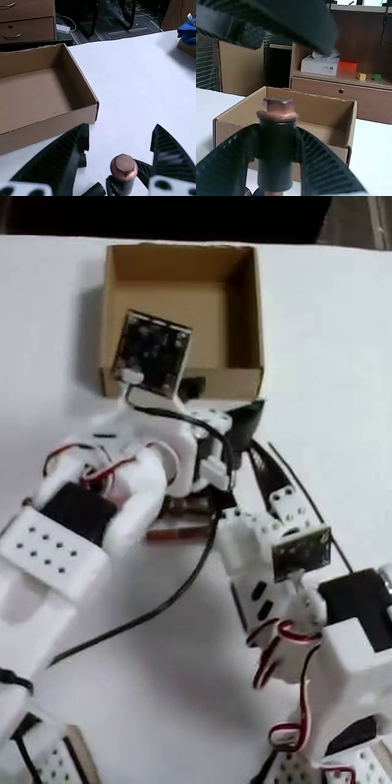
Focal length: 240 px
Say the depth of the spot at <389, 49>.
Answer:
51.8 in
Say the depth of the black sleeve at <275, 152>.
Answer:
4.7 in
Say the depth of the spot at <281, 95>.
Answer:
15.3 in
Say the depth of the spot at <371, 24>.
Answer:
51.6 in
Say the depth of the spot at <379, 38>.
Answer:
51.9 in
